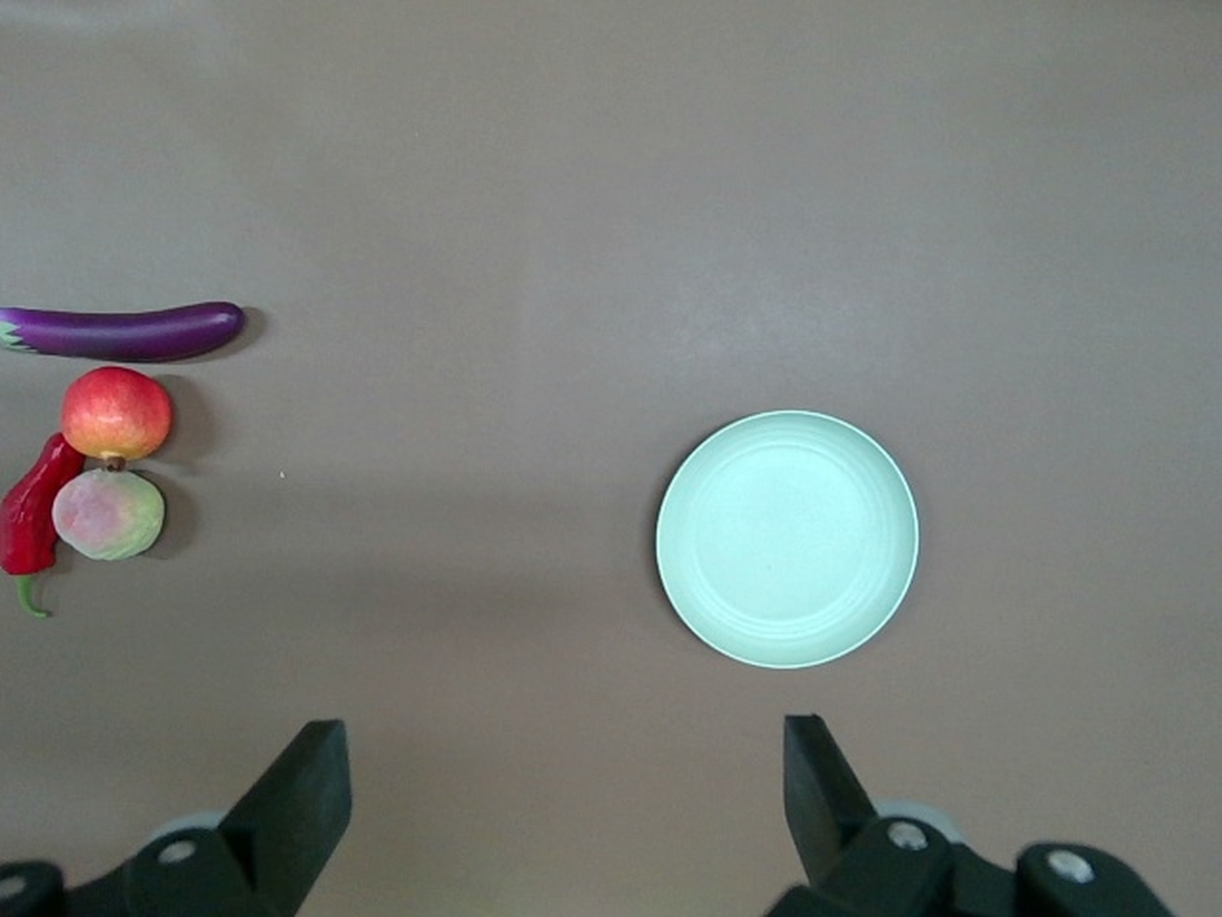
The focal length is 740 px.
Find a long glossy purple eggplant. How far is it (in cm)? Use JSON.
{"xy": [117, 333], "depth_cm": 62.1}
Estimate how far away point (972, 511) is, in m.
0.649
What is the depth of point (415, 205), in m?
0.635
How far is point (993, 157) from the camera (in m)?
0.622
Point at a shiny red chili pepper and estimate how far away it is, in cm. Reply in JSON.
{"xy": [35, 514], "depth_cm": 61.8}
